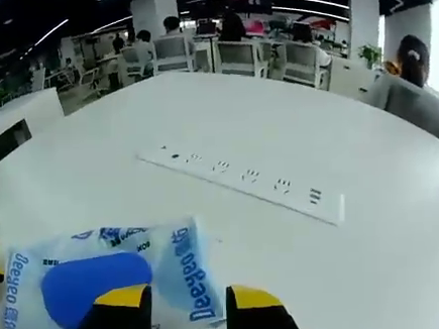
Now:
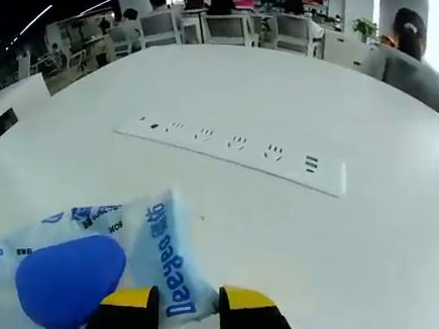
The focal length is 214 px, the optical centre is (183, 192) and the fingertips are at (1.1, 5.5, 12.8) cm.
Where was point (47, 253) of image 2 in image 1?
[75, 266]
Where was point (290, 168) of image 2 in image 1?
[296, 199]
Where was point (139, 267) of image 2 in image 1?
[164, 280]
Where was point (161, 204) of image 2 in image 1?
[185, 228]
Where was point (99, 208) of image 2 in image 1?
[127, 229]
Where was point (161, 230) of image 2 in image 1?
[185, 250]
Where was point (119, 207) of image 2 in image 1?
[146, 229]
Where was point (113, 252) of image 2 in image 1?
[140, 268]
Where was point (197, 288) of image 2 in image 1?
[217, 297]
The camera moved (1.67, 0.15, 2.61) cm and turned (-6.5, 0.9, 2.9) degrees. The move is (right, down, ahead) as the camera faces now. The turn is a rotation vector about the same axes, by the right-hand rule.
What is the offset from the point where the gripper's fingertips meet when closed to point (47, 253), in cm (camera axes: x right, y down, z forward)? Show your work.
Match in image 1: (75, 266)
Lens distortion: too large to triangulate
Depth ≈ 15.1 cm
Right of the camera ≈ -11.7 cm
Down from the camera ≈ 5.3 cm
From the fingertips = (right, down, depth) − fingertips = (-11.7, 5.3, 15.1) − (1.1, 5.5, 12.8) = (-12.8, -0.2, 2.3) cm
Is that point where the fingertips would close? no
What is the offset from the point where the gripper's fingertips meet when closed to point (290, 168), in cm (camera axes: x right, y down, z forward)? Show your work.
Match in image 1: (296, 199)
Lens distortion: too large to triangulate
Depth ≈ 19.4 cm
Right of the camera ≈ 10.6 cm
Down from the camera ≈ -2.4 cm
From the fingertips = (right, down, depth) − fingertips = (10.6, -2.4, 19.4) − (1.1, 5.5, 12.8) = (9.5, -7.9, 6.6) cm
Is that point where the fingertips would close? no
